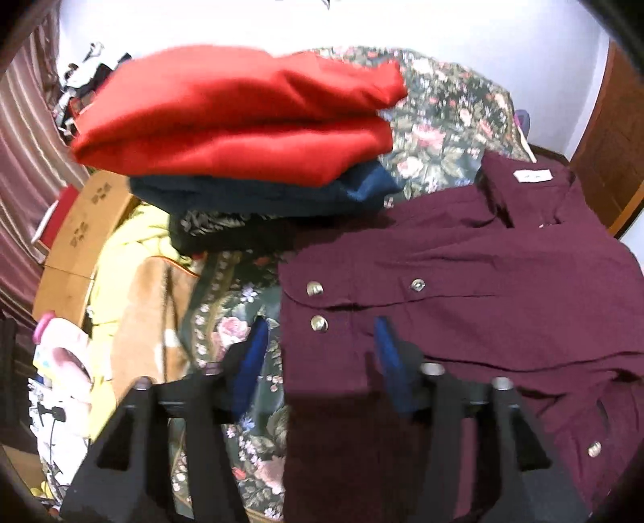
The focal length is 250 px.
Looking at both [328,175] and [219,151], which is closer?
[219,151]

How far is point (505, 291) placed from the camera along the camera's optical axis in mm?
170

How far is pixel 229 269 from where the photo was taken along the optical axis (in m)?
0.315

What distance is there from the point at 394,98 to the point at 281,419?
0.968ft

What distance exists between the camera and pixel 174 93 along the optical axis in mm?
100

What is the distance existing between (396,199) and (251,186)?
0.178m

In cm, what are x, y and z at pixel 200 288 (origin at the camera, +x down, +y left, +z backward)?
(4.0, 16.4, -30.0)

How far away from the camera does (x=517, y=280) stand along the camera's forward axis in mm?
173

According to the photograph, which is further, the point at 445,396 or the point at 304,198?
the point at 304,198

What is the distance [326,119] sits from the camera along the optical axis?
0.152m

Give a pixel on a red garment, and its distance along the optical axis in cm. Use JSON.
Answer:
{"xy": [241, 120], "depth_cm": 13.2}

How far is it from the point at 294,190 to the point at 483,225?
193 mm

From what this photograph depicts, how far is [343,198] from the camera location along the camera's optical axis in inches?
7.80

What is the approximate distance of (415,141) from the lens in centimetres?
29.4

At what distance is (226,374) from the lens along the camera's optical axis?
0.072m

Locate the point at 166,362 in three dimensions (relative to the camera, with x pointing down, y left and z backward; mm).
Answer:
(123, 186, -231)

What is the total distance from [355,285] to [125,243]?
0.317 m

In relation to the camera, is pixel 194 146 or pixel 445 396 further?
pixel 194 146
